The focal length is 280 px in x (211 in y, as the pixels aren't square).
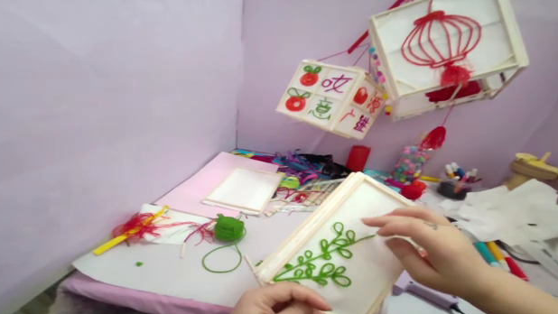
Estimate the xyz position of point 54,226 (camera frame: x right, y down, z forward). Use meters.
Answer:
(-0.259, 0.109, 0.334)

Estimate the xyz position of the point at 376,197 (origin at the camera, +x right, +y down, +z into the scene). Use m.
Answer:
(0.118, 0.066, 0.327)

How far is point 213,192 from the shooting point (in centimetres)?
58.9

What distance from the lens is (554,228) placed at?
0.468 meters

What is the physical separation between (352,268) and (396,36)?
50.4 cm

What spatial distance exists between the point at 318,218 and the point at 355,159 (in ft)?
1.686

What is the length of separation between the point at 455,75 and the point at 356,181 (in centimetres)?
30.6

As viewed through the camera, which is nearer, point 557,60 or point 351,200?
point 351,200

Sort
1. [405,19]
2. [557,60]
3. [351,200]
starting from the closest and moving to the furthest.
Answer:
[351,200] < [405,19] < [557,60]

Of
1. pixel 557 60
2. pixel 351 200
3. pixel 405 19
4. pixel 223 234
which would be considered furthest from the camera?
pixel 557 60

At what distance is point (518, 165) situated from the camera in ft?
1.897

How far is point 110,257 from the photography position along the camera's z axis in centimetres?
39.9

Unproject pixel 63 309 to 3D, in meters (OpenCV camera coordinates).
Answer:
(-0.293, 0.276, 0.371)

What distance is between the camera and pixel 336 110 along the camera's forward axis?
56.4 centimetres

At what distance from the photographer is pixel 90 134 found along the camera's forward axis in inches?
14.53

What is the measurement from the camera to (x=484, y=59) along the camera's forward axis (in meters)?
0.455

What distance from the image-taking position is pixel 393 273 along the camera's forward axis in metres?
0.287

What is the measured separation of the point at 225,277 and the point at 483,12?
0.660 m

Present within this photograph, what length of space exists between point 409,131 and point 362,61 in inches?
10.48

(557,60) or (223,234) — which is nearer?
(223,234)

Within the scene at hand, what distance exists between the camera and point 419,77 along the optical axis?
492 millimetres

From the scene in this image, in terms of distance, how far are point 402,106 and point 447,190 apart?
1.030 feet
